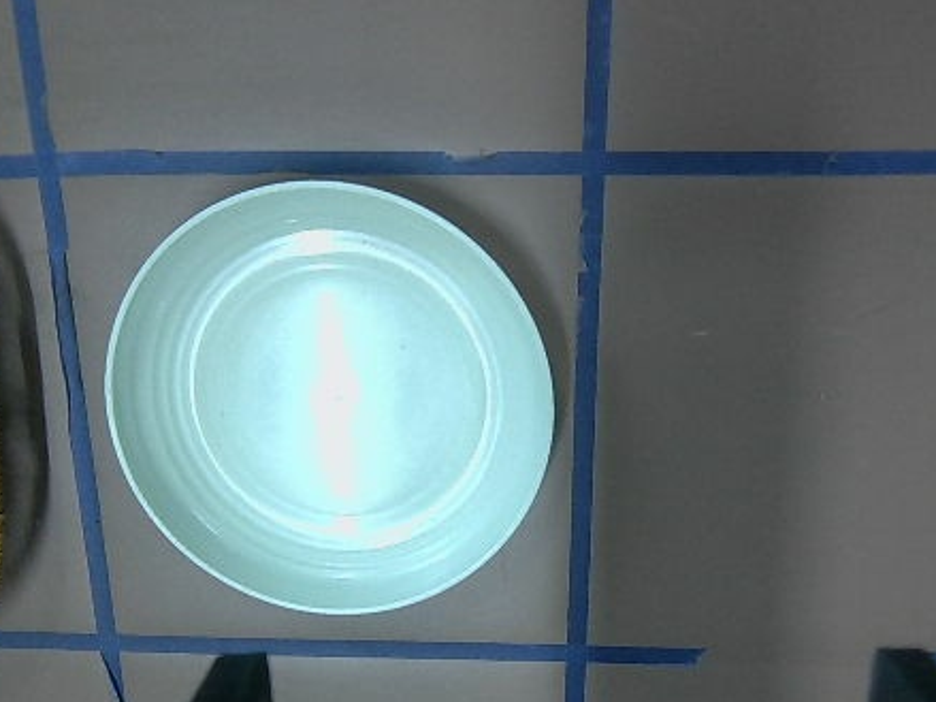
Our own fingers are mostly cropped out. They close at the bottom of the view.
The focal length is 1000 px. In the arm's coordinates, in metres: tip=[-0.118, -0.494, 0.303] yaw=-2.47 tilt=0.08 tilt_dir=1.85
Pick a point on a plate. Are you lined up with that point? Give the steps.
Plate: pixel (331, 404)
Spot straight below the gripper: (557, 334)
Error right in the image ≈ -0.103 m
Error up in the image ≈ -0.030 m
Image right, in the arm's axes = (cos(yaw), sin(yaw)) = (cos(-2.47), sin(-2.47)) = (-0.783, -0.622)
Image up, in the arm's axes = (-sin(yaw), cos(yaw)) = (0.622, -0.783)
Move = error right * image right + error up * image up = -0.103 * (-0.783, -0.622) + (-0.030) * (0.622, -0.783) = (0.062, 0.088) m
New position = tip + move = (-0.118, -0.494) + (0.062, 0.088) = (-0.056, -0.406) m
Length of the move = sqrt(0.062^2 + 0.088^2) = 0.108 m
Lined up (within 0.02 m)? 0.108 >= 0.02, so no
